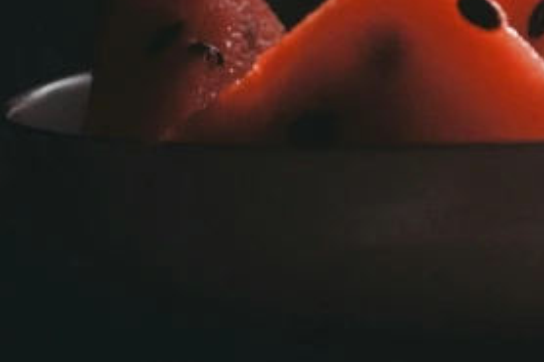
Prompt: For this image, determine the depth of the watermelon slice at [398, 69]. [inches]
Response: 19.2

Prompt: For this image, determine the depth of the metal bowl at [507, 210]. [inches]
Response: 18.6

Prompt: For this image, determine the depth of the point at [124, 184]. [inches]
Response: 18.9

Prompt: For this image, determine the depth of the point at [30, 16]. [inches]
Response: 29.4

Prompt: For this image, determine the depth of the point at [415, 226]. [inches]
Response: 18.5

Prompt: For this image, determine the depth of the point at [400, 4]. [inches]
Response: 19.2

